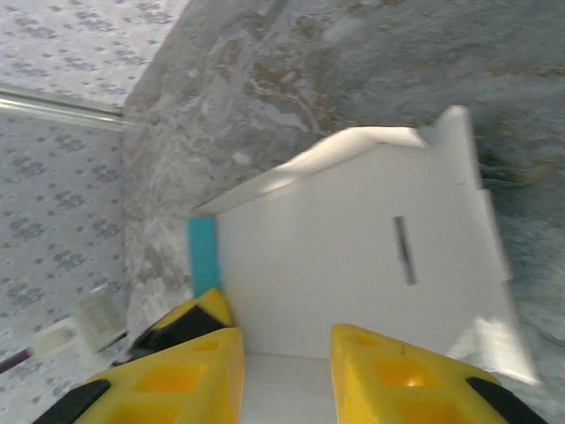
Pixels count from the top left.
<question>I want to know how far the spot at pixel (478, 231) is from the camera. In millimetres, please. Roughly is fine.</question>
<answer>Around 175 millimeters.</answer>
<question>Of the spot at pixel (502, 158) and the spot at pixel (192, 31), which is a longer way from the camera?</question>
<answer>The spot at pixel (192, 31) sits farther back.</answer>
<question>Find the distance between the spot at pixel (99, 110) and the camera. In millimetres, please. Roughly is fine.</question>
<answer>710 millimeters or so.</answer>
<question>Along the viewing direction, how far away is the spot at pixel (158, 249) in millimetres? Roughly is fine.</question>
<answer>The spot at pixel (158, 249) sits about 538 millimeters away.</answer>
